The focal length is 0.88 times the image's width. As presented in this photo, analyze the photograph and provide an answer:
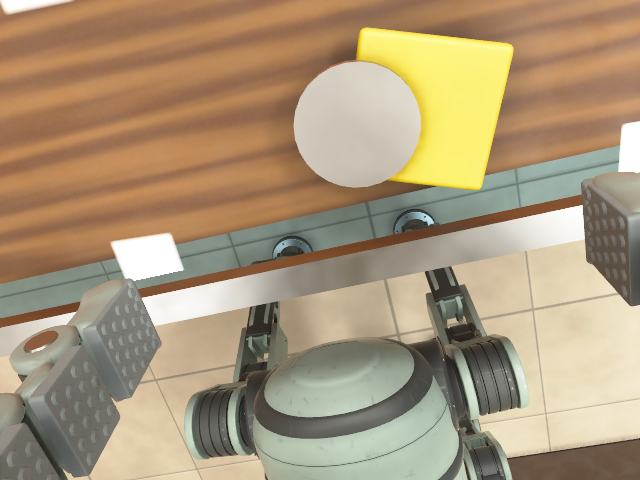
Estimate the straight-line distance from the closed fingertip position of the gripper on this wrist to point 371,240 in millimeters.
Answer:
240

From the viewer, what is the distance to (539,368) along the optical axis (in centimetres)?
140.2

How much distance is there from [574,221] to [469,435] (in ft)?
2.783

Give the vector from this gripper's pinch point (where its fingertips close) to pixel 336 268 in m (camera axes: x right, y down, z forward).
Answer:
(0.002, 0.012, 0.233)

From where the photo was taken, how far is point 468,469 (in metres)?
0.976

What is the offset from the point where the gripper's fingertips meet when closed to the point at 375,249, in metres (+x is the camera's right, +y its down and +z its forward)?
(0.028, -0.001, 0.226)

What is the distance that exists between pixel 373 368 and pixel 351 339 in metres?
0.085

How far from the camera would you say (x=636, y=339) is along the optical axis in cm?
135.4

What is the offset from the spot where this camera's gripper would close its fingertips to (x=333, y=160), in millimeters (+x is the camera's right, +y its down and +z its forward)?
(0, -56, 200)

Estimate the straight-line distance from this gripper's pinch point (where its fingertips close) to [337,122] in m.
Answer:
0.205

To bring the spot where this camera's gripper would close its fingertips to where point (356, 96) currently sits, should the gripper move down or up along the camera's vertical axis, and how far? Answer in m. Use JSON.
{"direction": "up", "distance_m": 0.091}

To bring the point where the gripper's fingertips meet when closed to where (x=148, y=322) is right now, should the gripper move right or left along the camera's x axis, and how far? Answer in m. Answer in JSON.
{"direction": "left", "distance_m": 0.056}

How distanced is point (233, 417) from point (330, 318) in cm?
64.4

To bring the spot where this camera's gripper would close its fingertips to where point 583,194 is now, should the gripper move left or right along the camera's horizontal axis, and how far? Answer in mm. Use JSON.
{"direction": "right", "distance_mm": 54}

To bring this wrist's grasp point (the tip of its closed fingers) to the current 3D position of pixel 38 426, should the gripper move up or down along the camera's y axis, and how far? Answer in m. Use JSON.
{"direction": "down", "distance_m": 0.031}

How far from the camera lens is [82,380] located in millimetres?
123

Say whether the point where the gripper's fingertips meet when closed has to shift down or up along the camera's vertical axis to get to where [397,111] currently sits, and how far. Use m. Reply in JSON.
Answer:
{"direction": "up", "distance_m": 0.083}

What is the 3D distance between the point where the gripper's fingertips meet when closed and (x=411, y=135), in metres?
0.208

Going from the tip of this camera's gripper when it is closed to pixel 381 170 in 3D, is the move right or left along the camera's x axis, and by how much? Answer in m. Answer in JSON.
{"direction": "right", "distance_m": 0.029}

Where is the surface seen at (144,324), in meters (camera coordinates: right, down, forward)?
(-0.048, 0.023, 0.154)
